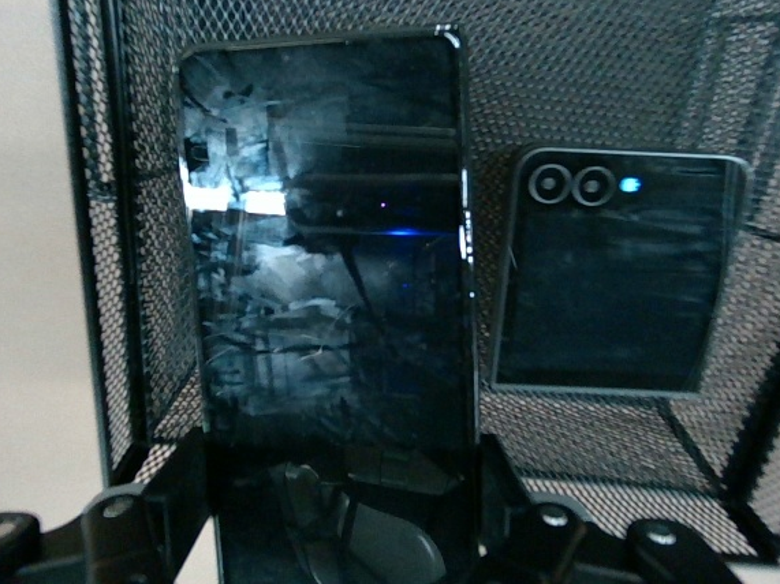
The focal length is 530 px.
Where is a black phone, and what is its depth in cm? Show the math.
Location: (619, 239)
Edges: (614, 392), (627, 152)
Apparent size = √((627 − 614)² + (392 − 152)²) = 240 px
Physical size ≈ 7.9 cm
Distance = focal length × physical size ÷ apparent size = 530 × 7.9 ÷ 240 = 17.4 cm
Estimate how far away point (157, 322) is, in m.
0.206
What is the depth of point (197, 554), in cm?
38.9
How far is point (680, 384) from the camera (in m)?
0.174
